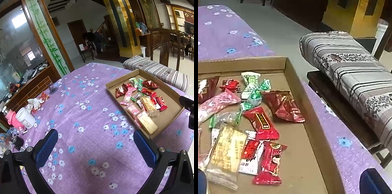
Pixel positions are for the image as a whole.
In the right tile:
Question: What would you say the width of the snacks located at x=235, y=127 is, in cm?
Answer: 3.9

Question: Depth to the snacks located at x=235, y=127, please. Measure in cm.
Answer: 29.2

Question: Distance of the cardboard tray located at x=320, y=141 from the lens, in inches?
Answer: 11.4

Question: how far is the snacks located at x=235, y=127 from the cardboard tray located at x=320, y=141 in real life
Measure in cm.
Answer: 11.7

